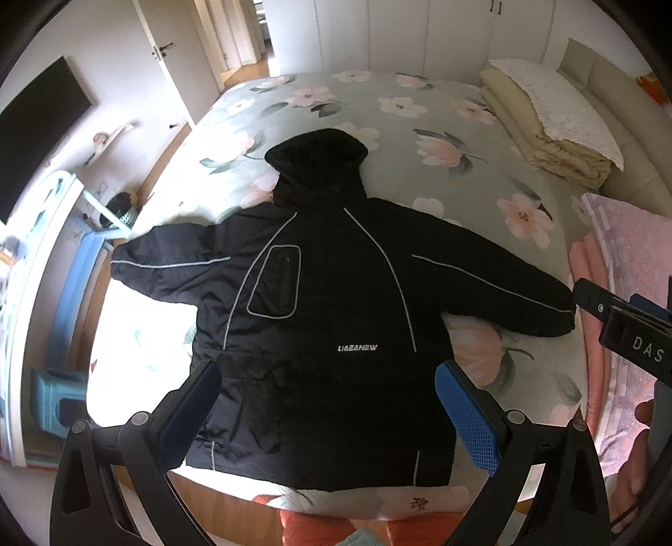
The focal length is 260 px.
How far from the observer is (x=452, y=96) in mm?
828

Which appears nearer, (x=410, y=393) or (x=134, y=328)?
(x=410, y=393)

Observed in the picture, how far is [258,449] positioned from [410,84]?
141.7 centimetres

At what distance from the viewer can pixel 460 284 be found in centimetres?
50.2

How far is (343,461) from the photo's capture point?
1.284 ft

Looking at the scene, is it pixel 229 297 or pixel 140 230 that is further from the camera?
pixel 140 230

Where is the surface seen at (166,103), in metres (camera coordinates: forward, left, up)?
(1.530, 1.490, 1.672)

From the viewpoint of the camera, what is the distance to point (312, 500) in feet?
1.21

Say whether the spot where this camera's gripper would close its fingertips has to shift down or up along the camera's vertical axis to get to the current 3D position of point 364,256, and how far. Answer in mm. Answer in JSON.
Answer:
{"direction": "up", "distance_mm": 101}

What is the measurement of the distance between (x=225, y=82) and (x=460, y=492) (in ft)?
12.52

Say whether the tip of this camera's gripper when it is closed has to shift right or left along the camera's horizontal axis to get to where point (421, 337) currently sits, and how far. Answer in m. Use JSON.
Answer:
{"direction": "right", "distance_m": 0.173}

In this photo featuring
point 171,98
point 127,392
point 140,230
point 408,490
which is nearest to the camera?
point 408,490

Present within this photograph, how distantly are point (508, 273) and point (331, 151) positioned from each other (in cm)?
54.3

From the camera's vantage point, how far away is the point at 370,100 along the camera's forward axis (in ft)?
2.68

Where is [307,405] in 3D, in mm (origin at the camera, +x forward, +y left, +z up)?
(436, 42, -211)

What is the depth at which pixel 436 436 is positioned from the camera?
0.40 m

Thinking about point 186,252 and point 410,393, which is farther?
point 186,252

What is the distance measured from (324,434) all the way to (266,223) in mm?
473

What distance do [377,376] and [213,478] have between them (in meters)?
0.41

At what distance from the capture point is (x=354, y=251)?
547mm

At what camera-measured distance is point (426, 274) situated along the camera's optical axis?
0.51 metres

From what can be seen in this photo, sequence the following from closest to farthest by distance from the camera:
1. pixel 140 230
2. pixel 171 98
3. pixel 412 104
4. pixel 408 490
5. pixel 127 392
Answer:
pixel 408 490
pixel 127 392
pixel 140 230
pixel 412 104
pixel 171 98

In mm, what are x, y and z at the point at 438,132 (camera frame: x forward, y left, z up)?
(714, -367, 534)

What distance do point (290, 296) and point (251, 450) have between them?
317 millimetres

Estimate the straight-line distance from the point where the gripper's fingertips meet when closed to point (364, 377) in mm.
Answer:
348

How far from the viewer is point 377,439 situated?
40.5 cm

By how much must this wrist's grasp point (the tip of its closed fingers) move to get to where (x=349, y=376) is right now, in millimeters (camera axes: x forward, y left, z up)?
(320, -34, -125)
